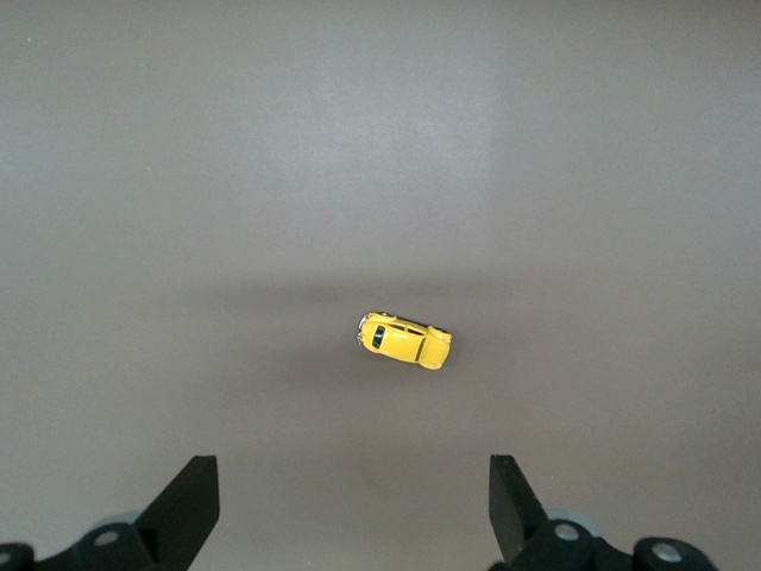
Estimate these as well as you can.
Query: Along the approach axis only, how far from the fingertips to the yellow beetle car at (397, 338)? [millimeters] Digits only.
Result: 351
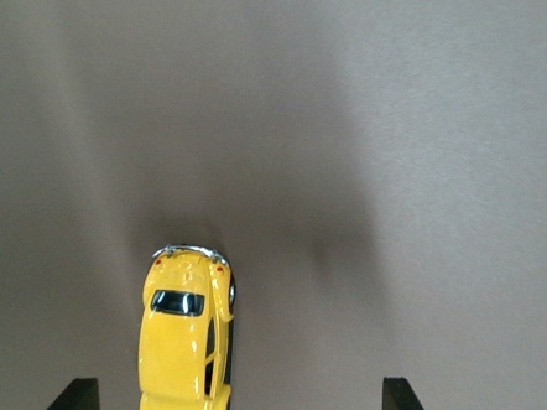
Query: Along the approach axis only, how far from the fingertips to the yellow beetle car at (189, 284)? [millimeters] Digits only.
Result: 74
